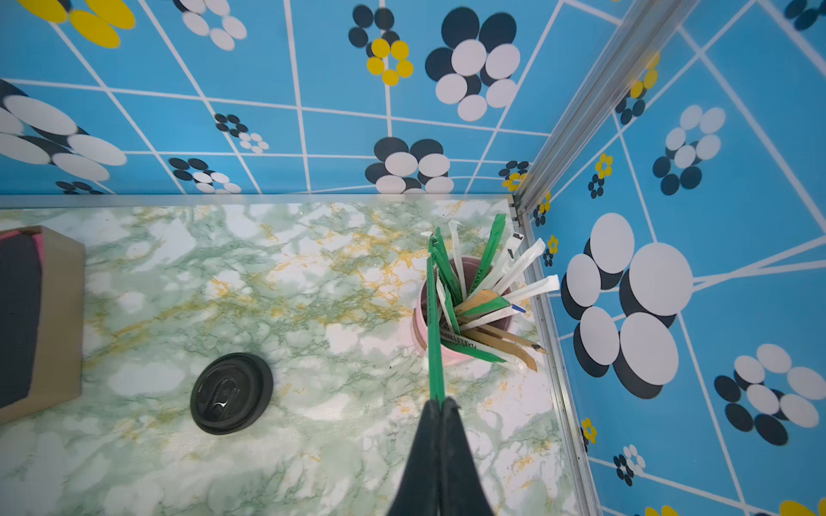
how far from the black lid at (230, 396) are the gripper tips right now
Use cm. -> approximately 38.7 cm
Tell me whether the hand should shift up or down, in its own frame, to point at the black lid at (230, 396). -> down
